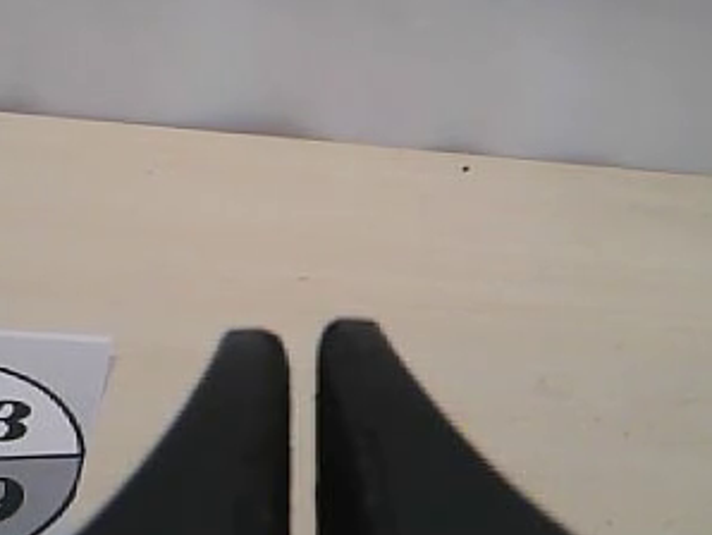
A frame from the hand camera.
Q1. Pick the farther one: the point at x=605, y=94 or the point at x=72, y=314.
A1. The point at x=605, y=94.

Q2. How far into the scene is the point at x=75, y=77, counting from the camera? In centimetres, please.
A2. 70 cm.

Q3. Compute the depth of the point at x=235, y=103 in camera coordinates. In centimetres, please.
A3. 71 cm.

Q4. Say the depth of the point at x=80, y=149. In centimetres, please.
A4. 67 cm.

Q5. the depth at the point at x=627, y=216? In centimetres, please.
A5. 68 cm.

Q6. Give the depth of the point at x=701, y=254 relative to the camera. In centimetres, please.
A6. 65 cm.

